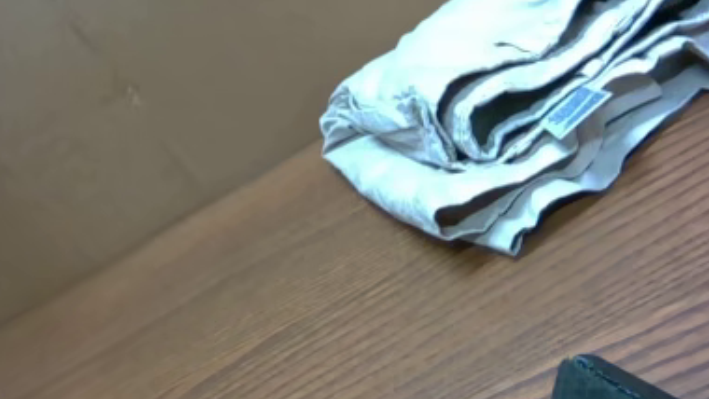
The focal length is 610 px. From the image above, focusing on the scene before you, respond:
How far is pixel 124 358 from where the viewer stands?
0.484 metres

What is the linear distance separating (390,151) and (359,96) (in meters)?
0.074

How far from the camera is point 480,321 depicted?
34.5cm

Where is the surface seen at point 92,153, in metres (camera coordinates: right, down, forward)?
(-0.272, -0.047, 0.597)

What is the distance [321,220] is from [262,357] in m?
0.138

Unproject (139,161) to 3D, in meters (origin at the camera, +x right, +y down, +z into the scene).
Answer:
(-0.227, -0.040, 0.613)

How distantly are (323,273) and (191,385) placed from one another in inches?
4.81

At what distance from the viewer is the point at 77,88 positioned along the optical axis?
564 mm

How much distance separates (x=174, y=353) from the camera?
0.458 metres

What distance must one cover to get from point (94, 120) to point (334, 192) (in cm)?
26.1

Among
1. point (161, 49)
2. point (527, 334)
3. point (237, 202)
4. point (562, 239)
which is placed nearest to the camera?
point (527, 334)

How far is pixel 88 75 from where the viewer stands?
22.11 inches

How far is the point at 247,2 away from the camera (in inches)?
22.37

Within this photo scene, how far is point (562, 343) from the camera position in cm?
31.2

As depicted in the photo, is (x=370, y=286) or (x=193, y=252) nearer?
(x=370, y=286)

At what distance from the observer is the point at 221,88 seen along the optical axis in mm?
600

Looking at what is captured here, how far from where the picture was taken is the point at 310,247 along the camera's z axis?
0.485 metres

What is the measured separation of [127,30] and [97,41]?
0.102ft

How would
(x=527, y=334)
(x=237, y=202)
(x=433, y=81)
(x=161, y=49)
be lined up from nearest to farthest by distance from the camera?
(x=527, y=334), (x=433, y=81), (x=161, y=49), (x=237, y=202)

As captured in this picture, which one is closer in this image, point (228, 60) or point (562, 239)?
point (562, 239)

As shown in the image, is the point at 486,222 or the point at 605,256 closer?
the point at 605,256

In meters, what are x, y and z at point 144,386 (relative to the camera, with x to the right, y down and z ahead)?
(-0.157, 0.140, 0.441)

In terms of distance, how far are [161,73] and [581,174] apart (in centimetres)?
39.7
